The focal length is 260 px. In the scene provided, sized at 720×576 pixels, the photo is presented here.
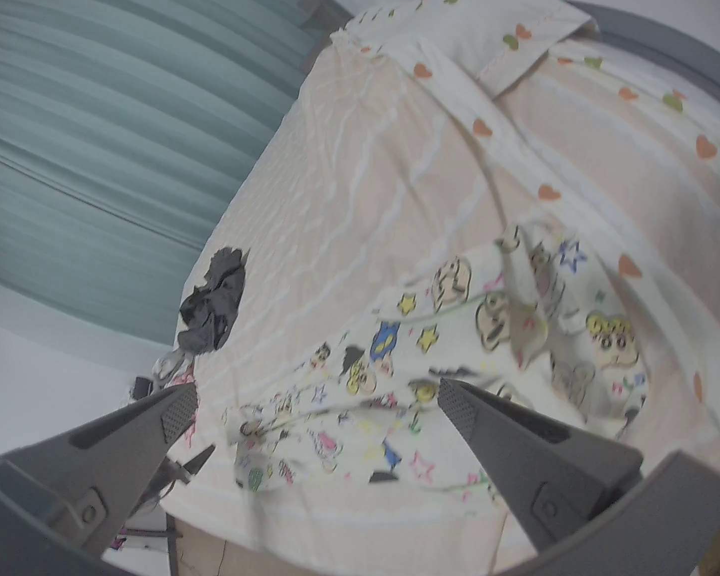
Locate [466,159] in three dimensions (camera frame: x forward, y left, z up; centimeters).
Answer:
(24.3, -11.4, 12.7)

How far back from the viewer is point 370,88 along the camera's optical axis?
29.9 centimetres

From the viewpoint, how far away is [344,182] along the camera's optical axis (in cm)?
37.6

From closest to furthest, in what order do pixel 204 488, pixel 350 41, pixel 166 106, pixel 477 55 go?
pixel 477 55, pixel 350 41, pixel 204 488, pixel 166 106

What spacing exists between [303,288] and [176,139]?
1.397 metres

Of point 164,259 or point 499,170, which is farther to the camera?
point 164,259

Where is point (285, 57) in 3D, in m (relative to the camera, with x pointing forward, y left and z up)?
(1.048, 0.360, 1.263)

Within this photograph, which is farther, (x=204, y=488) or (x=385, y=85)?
(x=204, y=488)

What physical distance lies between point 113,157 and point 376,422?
73.37 inches

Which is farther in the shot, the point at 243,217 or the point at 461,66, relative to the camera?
the point at 243,217

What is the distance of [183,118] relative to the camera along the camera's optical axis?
1016 mm

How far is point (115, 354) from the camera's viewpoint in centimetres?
192.2

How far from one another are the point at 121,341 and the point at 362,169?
10.154 ft

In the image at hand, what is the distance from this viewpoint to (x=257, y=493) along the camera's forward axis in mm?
374

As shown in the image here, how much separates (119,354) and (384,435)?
3071 millimetres

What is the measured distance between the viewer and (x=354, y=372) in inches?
11.34

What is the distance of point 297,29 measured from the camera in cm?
95.9

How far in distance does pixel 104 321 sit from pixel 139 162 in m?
1.857

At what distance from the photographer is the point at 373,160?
31.2cm

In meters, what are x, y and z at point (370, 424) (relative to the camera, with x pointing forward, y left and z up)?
(0.242, -0.013, -0.133)

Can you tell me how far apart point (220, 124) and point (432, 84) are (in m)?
1.404

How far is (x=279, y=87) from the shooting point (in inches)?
44.89

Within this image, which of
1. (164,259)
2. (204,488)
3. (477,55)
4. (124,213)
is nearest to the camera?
(477,55)
